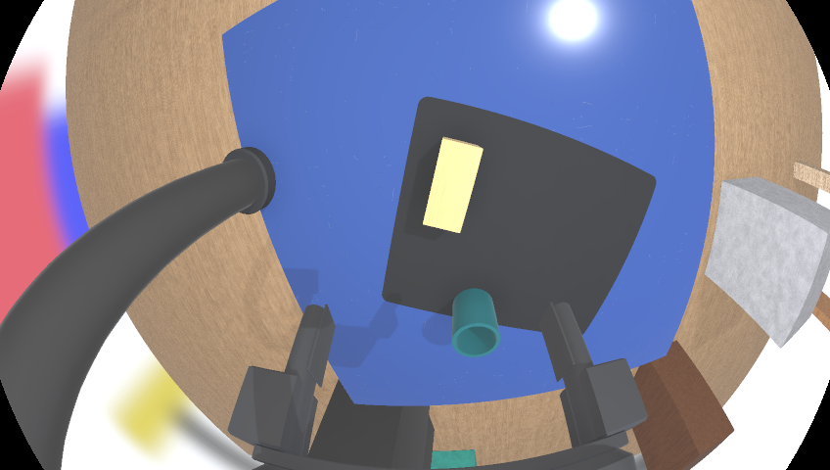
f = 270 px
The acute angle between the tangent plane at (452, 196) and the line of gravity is 90°.
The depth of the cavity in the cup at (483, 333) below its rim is 6.8 cm.
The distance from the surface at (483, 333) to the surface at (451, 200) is 18.2 cm.
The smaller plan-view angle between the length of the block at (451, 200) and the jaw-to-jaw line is 78°.
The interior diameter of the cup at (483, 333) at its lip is 4.7 cm.
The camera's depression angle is 66°.
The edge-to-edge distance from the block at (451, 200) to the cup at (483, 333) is 9.7 cm.
